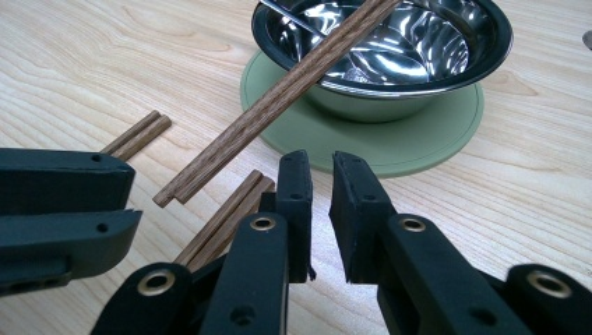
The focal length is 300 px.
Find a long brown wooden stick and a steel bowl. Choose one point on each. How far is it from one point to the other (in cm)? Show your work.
Long brown wooden stick: pixel (358, 24), depth ≈ 15.2 cm
Steel bowl: pixel (439, 45), depth ≈ 18.8 cm
Gap across the image ≈ 5.8 cm
Depth gap = 18.8 - 15.2 = 3.6 cm
Straight-line distance = √(gap across the image² + depth gap²) = √(5.8² + 3.6²) = 6.8 cm
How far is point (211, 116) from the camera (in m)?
0.20
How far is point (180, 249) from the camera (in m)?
0.14
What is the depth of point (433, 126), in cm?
17.9
